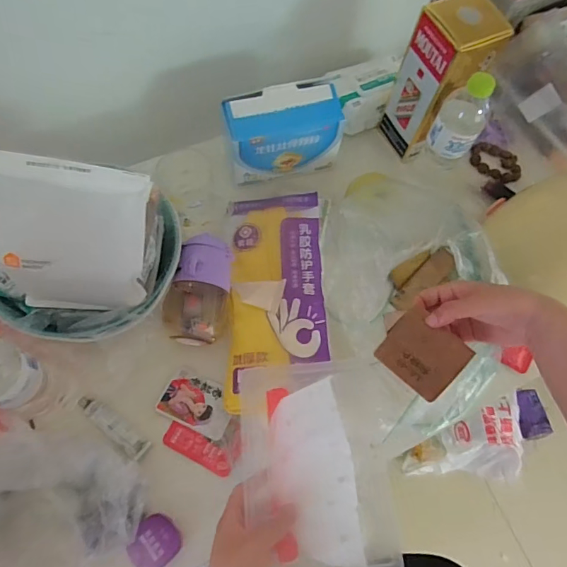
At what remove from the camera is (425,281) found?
2.239ft

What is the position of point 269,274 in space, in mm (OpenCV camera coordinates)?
(-20, -13, 633)

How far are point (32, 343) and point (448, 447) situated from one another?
3.338 ft

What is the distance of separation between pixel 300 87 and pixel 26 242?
425 mm

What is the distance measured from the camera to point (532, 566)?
3.682 feet

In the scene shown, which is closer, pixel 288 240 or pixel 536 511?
pixel 288 240

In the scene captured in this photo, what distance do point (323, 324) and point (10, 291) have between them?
40.5 centimetres

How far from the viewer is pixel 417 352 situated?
17.32 inches

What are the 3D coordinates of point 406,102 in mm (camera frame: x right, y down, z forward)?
(191, -280, 688)

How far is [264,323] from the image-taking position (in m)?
0.612

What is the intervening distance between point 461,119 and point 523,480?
39.06 inches

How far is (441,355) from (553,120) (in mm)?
549

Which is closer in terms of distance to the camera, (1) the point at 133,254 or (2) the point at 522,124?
(1) the point at 133,254

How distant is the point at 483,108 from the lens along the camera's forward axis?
570 millimetres

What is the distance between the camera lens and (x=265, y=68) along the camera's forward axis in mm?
789

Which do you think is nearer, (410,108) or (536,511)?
(410,108)

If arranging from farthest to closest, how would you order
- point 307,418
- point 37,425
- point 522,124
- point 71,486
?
point 522,124, point 37,425, point 71,486, point 307,418

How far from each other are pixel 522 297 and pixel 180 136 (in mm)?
636

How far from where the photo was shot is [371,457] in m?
0.583

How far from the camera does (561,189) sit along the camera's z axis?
665 millimetres

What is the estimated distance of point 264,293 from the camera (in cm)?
62.6

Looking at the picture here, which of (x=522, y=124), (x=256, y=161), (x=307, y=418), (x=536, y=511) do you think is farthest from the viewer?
(x=536, y=511)

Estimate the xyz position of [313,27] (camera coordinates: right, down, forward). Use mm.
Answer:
(52, -442, 767)
